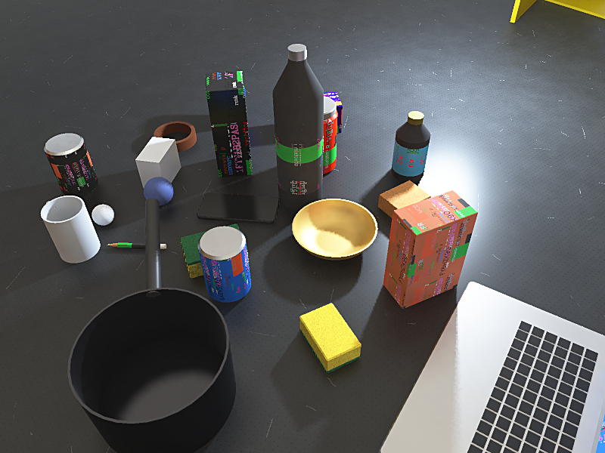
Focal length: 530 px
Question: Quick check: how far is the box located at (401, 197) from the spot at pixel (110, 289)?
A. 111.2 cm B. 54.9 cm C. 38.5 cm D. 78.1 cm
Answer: B.

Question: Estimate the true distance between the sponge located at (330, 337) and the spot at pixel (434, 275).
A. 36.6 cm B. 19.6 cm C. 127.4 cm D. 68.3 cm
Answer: B.

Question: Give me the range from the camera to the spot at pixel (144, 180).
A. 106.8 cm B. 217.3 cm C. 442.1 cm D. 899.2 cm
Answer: A.

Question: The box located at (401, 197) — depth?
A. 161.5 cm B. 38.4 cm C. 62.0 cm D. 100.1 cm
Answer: D.

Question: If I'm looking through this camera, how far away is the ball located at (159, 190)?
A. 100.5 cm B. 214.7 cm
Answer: A.

